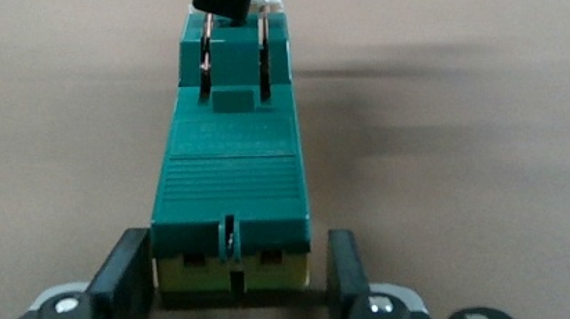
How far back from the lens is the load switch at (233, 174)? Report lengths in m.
The load switch at (233, 174) sits about 0.159 m away.

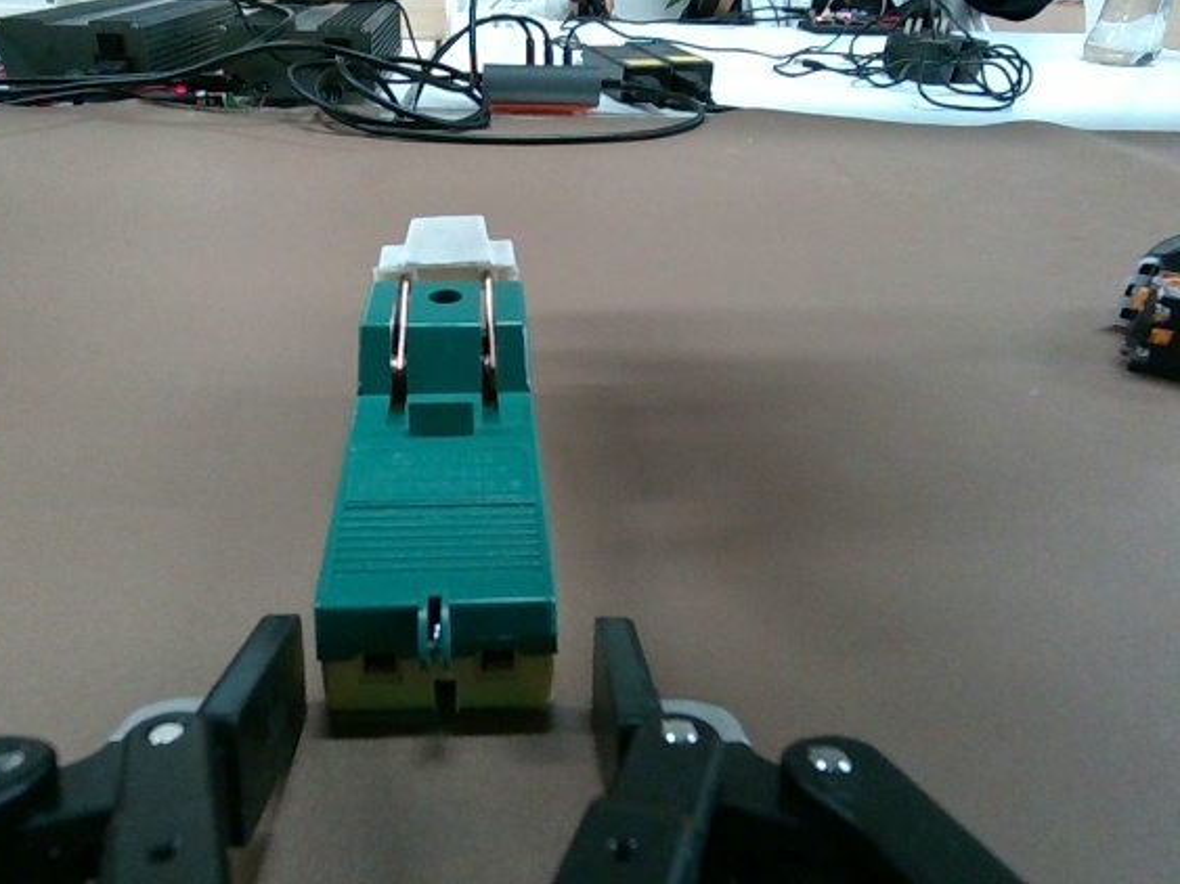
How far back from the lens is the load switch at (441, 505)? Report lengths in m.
The load switch at (441, 505) sits about 0.164 m away.

